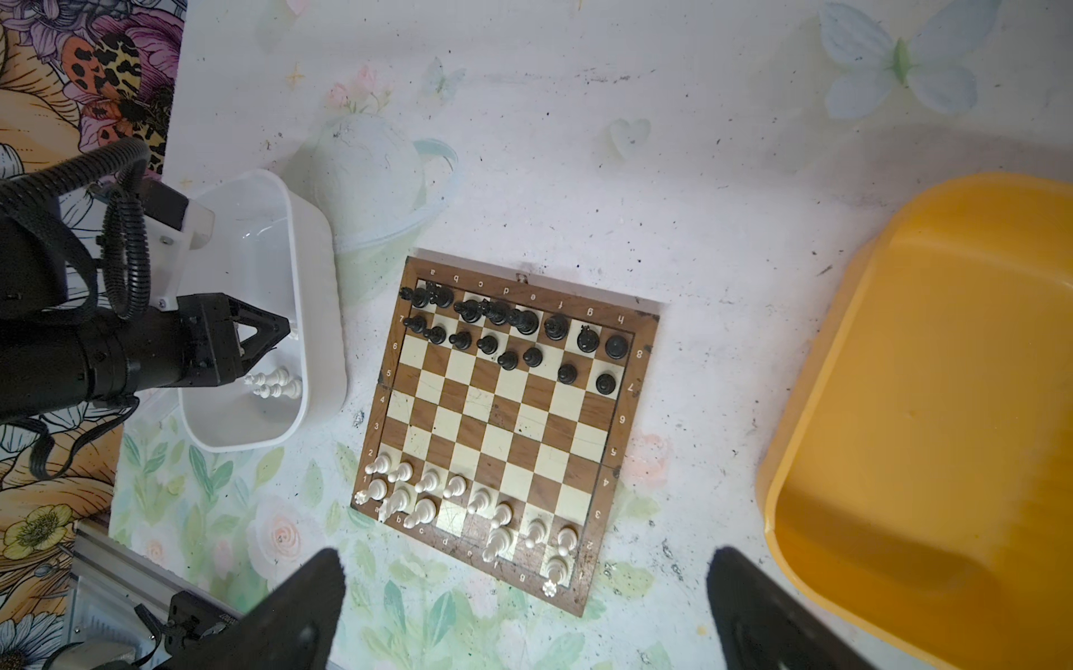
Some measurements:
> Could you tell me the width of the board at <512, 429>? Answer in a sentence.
The estimated width of the board at <512, 429> is 239mm.
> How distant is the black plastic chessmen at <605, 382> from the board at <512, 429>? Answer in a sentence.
Taking depth into account, the board at <512, 429> and the black plastic chessmen at <605, 382> are 89mm apart.
